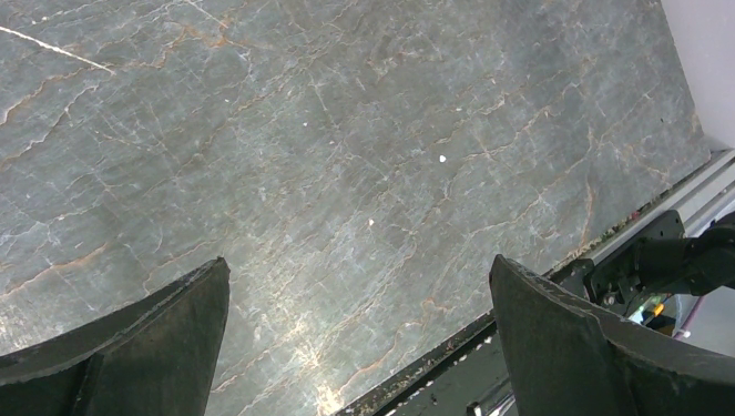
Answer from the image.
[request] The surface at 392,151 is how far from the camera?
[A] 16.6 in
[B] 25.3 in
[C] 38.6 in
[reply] [A]
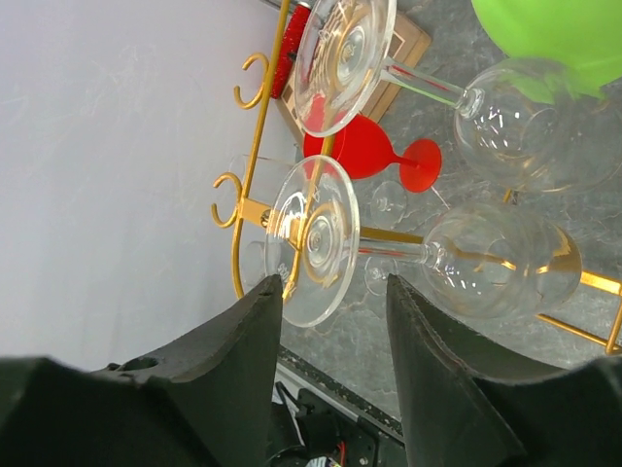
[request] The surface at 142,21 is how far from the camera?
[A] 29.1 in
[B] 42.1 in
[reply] [A]
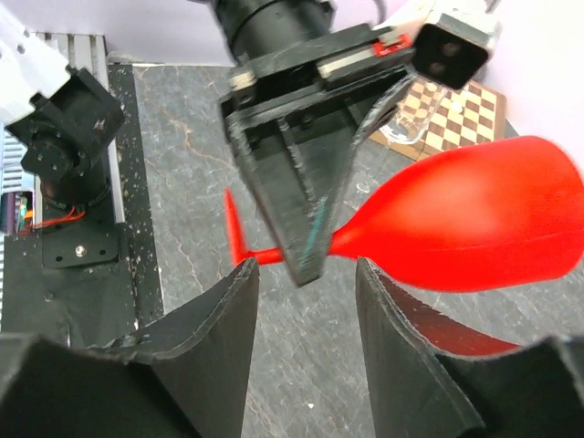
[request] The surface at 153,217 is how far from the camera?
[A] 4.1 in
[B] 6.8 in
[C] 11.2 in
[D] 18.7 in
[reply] [D]
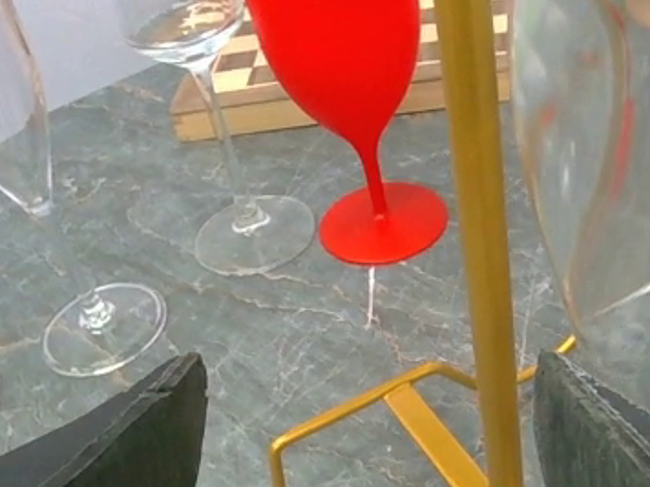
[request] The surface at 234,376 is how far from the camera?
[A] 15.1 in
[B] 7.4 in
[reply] [A]
